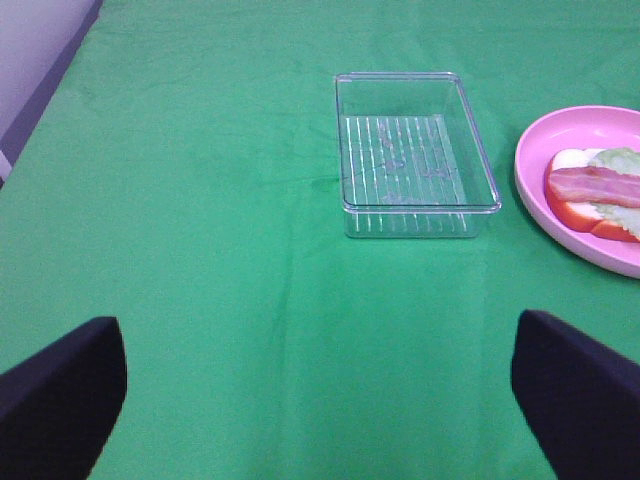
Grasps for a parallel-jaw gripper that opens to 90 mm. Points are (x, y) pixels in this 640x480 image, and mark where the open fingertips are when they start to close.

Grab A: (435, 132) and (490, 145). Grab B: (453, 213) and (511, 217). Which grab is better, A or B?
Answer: A

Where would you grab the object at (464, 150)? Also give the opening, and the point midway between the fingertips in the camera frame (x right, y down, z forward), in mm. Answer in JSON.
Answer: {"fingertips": [[439, 151], [493, 151]], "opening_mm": 54, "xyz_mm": [148, -67, 494]}

